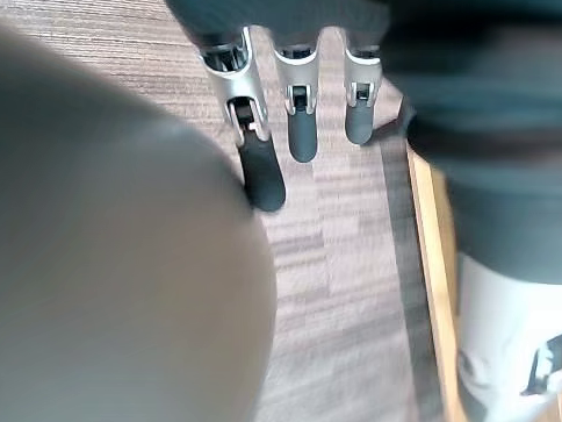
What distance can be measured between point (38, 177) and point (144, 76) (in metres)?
0.458

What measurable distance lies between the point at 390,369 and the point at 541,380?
0.590m

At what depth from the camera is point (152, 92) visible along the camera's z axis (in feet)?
1.564

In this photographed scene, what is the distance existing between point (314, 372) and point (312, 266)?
160mm

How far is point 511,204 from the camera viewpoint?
50 millimetres

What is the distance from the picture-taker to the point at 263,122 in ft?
0.424

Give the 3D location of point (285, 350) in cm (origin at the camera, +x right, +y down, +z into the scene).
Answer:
(0.7, 20.5, 52.1)

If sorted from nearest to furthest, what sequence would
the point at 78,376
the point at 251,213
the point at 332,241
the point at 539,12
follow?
the point at 539,12 → the point at 78,376 → the point at 251,213 → the point at 332,241

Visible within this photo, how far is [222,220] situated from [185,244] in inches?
0.81

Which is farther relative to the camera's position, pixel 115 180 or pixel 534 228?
pixel 115 180

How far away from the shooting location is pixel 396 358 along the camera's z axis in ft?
1.933

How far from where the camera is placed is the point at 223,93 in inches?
4.65

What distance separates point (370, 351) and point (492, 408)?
1.810 feet

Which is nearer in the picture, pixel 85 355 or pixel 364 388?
pixel 85 355

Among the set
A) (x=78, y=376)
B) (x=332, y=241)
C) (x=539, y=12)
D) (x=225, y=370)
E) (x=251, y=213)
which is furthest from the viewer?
(x=332, y=241)

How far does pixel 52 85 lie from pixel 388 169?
0.578 meters

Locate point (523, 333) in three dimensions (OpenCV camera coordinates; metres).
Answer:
(0.042, 0.021, 0.058)

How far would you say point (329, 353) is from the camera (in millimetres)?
546

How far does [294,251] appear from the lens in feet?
1.756

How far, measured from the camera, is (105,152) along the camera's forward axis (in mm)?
86

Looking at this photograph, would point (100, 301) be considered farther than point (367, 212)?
No

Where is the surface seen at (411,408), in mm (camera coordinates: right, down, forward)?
(227, 341, 593)

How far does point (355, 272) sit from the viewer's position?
1.873 feet
